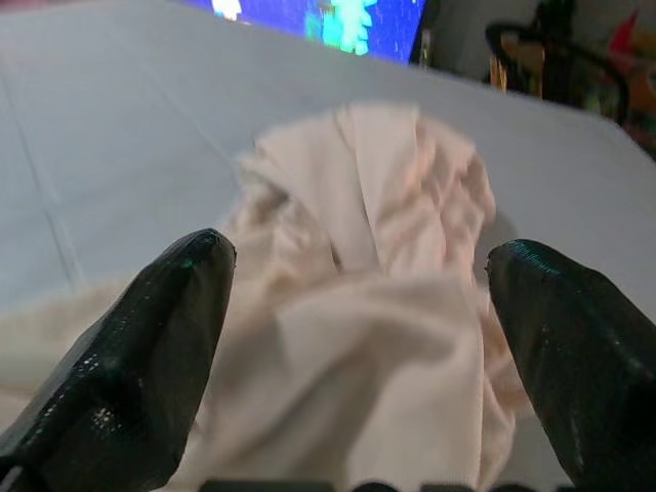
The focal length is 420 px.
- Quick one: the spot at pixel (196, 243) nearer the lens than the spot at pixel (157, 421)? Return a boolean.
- false
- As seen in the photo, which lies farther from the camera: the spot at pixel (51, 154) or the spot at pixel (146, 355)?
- the spot at pixel (51, 154)
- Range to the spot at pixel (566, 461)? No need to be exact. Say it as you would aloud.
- seven centimetres
